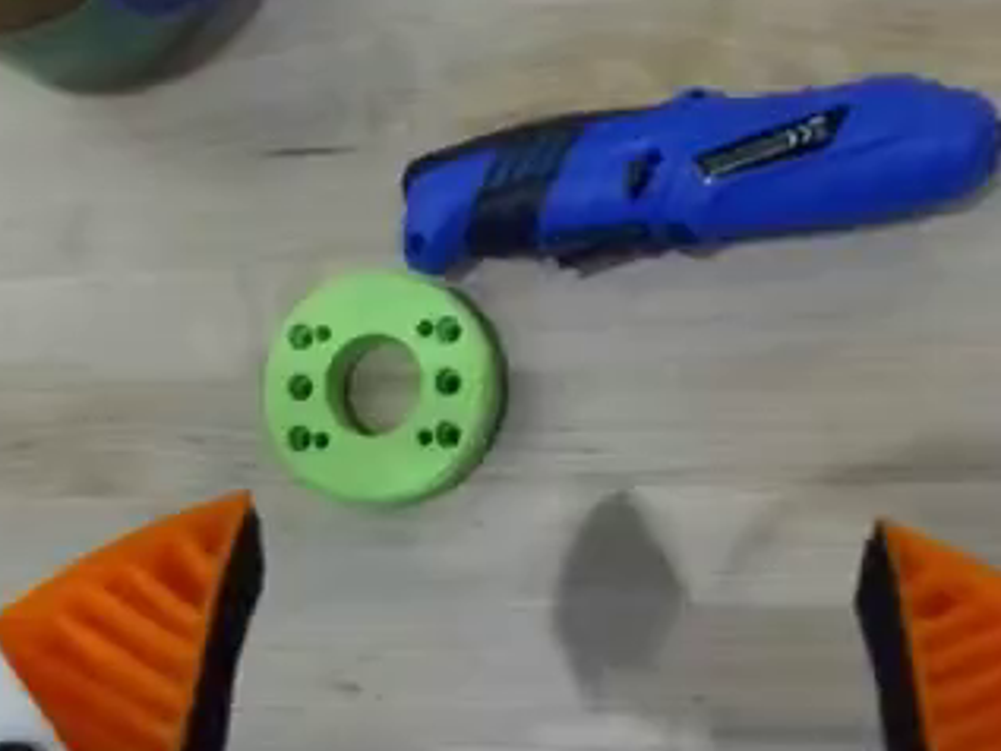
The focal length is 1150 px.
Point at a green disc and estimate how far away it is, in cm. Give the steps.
Position in the image: (371, 307)
Opposite edges: (266, 388), (500, 388)
Span in pixels = 500 − 266 = 234 px
Actual span ≈ 8.9 cm
Depth = focal length × actual span ÷ span in pixels = 1150 × 8.9 ÷ 234 = 43.7 cm
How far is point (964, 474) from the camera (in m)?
0.397
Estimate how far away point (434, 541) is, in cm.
43.6
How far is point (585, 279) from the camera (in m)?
0.431
